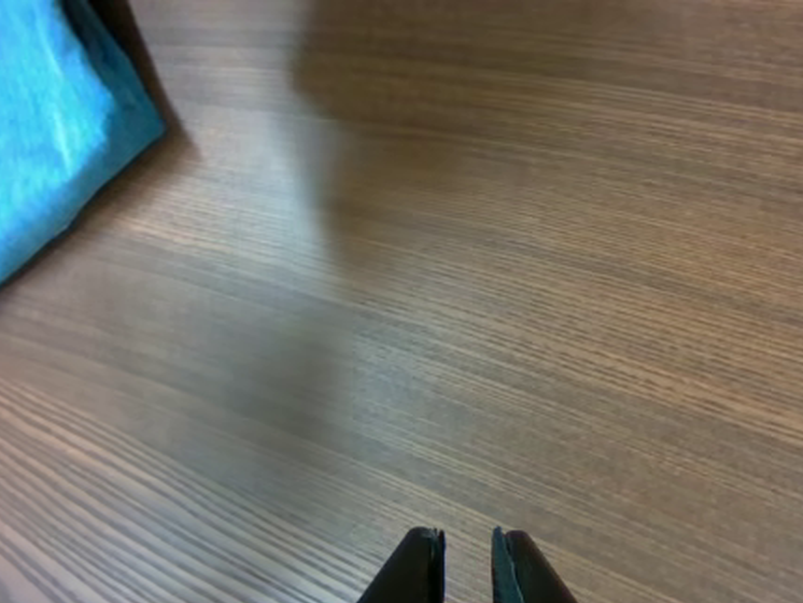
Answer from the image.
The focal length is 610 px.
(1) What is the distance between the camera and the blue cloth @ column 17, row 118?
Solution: 385 millimeters
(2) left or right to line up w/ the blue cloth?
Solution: left
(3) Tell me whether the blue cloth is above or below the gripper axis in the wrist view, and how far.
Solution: up by 38 millimeters
